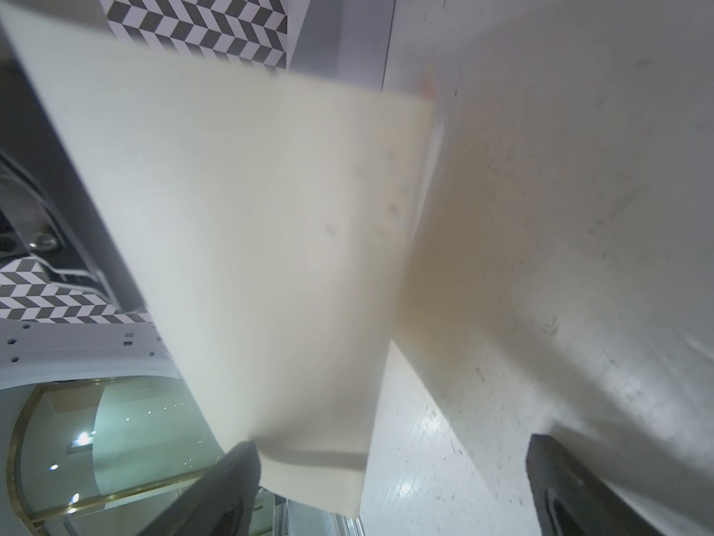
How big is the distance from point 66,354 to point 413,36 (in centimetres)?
44.8

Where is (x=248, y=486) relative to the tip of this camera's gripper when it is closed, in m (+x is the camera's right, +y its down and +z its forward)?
(-0.037, 0.007, -0.008)

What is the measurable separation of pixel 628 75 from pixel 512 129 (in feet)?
0.097

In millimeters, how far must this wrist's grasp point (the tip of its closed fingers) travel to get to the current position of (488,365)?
47

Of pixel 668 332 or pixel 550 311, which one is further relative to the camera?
pixel 550 311

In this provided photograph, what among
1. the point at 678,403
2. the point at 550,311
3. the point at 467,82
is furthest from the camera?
the point at 467,82

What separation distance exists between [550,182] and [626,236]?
24 millimetres

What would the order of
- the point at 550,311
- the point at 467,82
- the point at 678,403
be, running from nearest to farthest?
the point at 678,403 → the point at 550,311 → the point at 467,82

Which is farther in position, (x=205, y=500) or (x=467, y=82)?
(x=467, y=82)

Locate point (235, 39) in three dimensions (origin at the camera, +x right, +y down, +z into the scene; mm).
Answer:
(-176, -308, 439)

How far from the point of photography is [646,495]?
0.217 ft

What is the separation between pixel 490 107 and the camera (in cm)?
10.2

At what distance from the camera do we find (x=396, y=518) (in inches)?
6.32

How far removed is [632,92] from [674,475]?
0.078 metres

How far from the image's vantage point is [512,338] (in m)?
0.096

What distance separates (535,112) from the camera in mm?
88

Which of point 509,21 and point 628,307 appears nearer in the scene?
point 628,307

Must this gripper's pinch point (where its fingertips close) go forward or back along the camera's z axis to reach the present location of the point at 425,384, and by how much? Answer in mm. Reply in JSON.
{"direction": "forward", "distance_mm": 43}

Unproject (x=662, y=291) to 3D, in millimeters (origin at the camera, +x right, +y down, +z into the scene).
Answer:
(65, 5, 64)

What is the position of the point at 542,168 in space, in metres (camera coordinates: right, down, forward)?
(0.054, -0.027, 0.087)

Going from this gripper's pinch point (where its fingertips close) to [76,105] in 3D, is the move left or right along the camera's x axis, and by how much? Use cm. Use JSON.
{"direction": "left", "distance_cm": 5.1}

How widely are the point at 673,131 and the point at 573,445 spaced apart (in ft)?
0.241

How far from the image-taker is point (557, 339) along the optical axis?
8.3cm

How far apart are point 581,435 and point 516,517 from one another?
0.128 ft

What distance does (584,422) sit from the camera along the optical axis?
7.7 centimetres

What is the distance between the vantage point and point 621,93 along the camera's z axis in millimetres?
70

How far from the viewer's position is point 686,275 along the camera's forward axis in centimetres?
6.0
